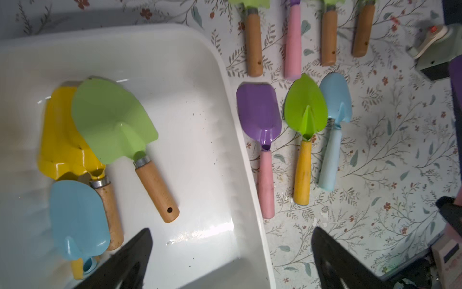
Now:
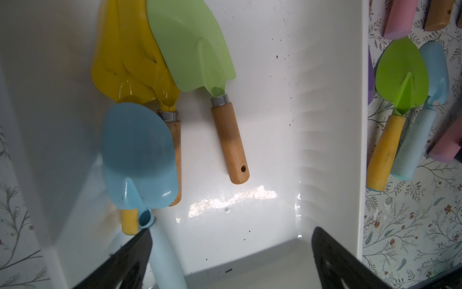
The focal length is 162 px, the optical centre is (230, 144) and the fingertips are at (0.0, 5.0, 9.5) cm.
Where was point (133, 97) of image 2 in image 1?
[69, 173]
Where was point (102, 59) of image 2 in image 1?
[42, 151]
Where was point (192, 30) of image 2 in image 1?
[110, 117]
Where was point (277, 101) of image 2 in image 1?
[199, 147]
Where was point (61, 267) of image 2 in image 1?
out of view
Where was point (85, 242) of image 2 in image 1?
out of view
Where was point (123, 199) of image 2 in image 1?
[67, 253]
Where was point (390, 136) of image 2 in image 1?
[303, 158]
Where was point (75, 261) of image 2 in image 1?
out of view
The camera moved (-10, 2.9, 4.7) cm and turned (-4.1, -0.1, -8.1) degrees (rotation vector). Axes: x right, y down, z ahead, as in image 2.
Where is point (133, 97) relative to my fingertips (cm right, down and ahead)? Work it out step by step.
Match in image 1: (69, 173)
Lens distortion: small
With the camera's turn undone = (69, 173) rotated by (4.1, 0.1, 8.1) degrees = (69, 138)
Parallax in x = 69 - 133 = -64 px
Pixels from centre = 69 - 230 = -161 px
Depth = (focal length * move right - pixels from centre * move ahead) / parallax = (162 * (-10) - (-161) * 4.7) / (-64) = (-1620 - (-756.7)) / (-64) = -863.3 / (-64) = 13.5 cm
Right of the camera: about -8.1 cm
Down from the camera: about -3.7 cm
From the fingertips = (right, down, depth) - fingertips = (-8.1, -3.7, 13.5) - (0.0, 5.0, 9.5) = (-8.1, -8.7, 4.0) cm
Would the fingertips close on that exact spot? no
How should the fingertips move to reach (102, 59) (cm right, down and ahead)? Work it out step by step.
Match in image 1: (42, 151)
Lens distortion: small
With the camera's turn undone = (42, 151) rotated by (4.1, 0.1, 8.1) degrees = (43, 113)
Parallax in x = 43 - 102 = -59 px
Pixels from centre = 43 - 230 = -187 px
Depth = (focal length * move right - pixels from centre * move ahead) / parallax = (162 * (-10) - (-187) * 4.7) / (-59) = (-1620 - (-878.9)) / (-59) = -741.1 / (-59) = 12.6 cm
Right of the camera: about -10.0 cm
Down from the camera: about -6.2 cm
From the fingertips = (right, down, depth) - fingertips = (-10.0, -6.2, 12.6) - (0.0, 5.0, 9.5) = (-10.0, -11.2, 3.1) cm
Would the fingertips close on that exact spot? no
